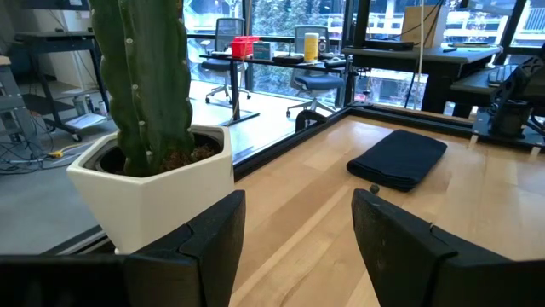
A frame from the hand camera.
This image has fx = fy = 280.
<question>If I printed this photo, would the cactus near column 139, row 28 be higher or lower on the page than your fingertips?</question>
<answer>higher</answer>
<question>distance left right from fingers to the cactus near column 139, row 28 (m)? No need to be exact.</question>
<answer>0.11 left</answer>
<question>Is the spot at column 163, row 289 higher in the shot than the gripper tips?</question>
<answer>no</answer>
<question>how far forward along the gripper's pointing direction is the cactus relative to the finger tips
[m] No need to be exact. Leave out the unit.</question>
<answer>0.12</answer>
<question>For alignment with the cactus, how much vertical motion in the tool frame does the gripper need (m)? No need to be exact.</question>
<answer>0.07 up</answer>
